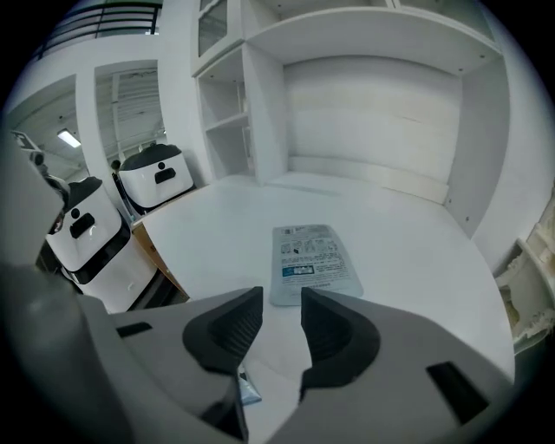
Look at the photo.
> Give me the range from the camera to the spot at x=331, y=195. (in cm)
36.2 centimeters
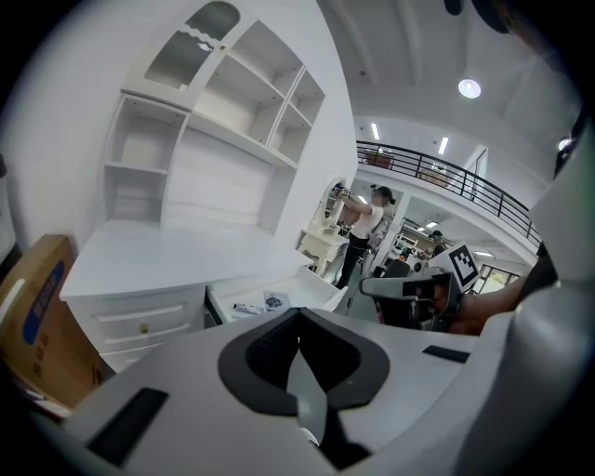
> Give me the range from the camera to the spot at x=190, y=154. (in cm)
59.2 centimeters
